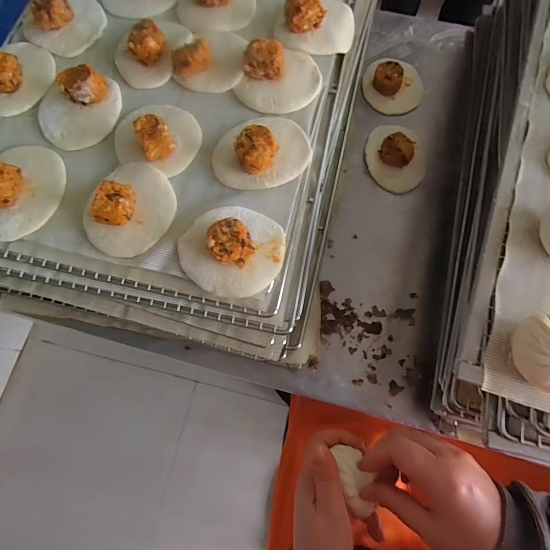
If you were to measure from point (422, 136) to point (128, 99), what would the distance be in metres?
0.392

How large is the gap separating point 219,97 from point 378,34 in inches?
12.83

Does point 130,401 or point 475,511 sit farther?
point 130,401

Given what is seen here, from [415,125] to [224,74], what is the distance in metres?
0.279

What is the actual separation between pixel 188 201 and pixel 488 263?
11.30 inches

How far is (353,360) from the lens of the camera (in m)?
0.408

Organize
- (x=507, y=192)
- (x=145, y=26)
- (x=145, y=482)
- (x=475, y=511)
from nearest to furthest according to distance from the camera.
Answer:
(x=475, y=511) < (x=507, y=192) < (x=145, y=26) < (x=145, y=482)

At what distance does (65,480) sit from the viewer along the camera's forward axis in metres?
1.146

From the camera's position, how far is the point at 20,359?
1.168 m

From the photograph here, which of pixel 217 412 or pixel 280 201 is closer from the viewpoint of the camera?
pixel 280 201

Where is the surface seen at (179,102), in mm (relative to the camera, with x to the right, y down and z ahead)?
(-108, -195, 395)

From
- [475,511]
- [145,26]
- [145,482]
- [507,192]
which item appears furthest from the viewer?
[145,482]

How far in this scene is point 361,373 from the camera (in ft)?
1.321

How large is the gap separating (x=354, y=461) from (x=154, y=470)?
1.017m

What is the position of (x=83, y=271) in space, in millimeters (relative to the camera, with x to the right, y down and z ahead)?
(-193, -3, 350)

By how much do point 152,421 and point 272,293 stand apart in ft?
3.372

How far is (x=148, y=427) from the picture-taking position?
1151 mm

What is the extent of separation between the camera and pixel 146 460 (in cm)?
111.5

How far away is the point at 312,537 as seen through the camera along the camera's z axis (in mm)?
275

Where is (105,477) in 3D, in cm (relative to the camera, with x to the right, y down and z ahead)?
(-55.3, 66.1, 113.6)

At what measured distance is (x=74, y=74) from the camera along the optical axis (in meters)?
0.364

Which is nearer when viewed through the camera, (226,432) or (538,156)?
(538,156)

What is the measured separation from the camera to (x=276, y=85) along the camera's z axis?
1.279 ft
